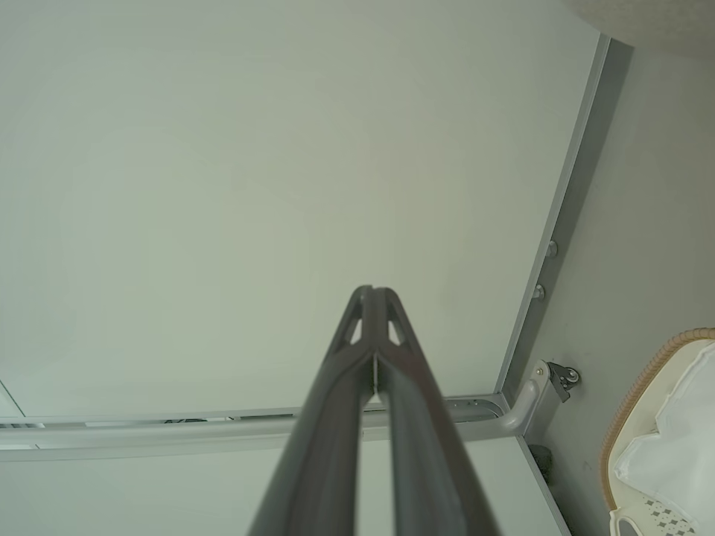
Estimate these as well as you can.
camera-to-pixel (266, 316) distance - 76 cm.
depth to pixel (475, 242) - 71 cm.
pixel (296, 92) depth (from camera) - 56 cm.
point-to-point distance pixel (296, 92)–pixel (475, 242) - 42 cm.
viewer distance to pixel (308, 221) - 66 cm.
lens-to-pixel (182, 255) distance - 67 cm.
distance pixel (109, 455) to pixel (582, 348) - 98 cm.
